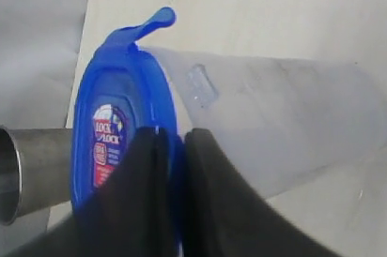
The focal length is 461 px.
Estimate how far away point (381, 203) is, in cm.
28.4
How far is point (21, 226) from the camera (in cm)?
58.9
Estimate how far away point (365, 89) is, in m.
0.28
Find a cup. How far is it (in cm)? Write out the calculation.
Position in the image: (23, 172)
Endpoints: (25, 215), (28, 129)
Size in the image = √((28 − 25)² + (215 − 129)²) = 86 px
Physical size ≈ 7.5 cm
Distance from the camera = focal length × physical size ÷ size in the image = 461 × 7.5 ÷ 86 = 40.2 cm
